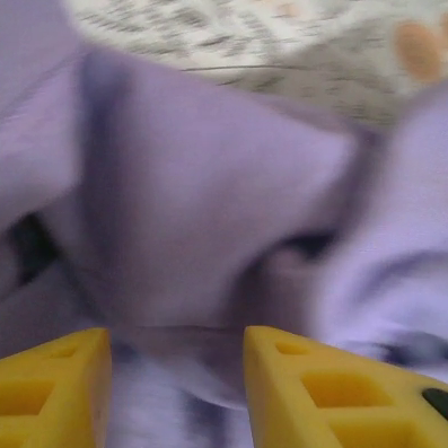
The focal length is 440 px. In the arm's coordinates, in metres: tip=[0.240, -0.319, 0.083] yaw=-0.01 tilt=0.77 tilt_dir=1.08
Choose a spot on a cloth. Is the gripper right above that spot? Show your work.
Cloth: at (204, 210)
Going straight down, the gripper lands at: (135, 333)
Offset right in the image ≈ 0.015 m
Offset up in the image ≈ 0.032 m
Image right, in the arm's axes = (cos(yaw), sin(yaw)) = (cos(-0.01), sin(-0.01)) = (1.000, -0.010)
Image up, in the arm's axes = (-sin(yaw), cos(yaw)) = (0.010, 1.000)
Move = offset right × image right + offset up × image up = 0.015 × (1.000, -0.010) + 0.032 × (0.010, 1.000) = (0.015, 0.032) m
Goal = tip + move = (0.240, -0.319) + (0.015, 0.032) = (0.255, -0.287) m
Distance to move = √(0.015² + 0.032²) = 0.035 m
Lined up (within 0.02 m)? 0.035 ≥ 0.02, so no
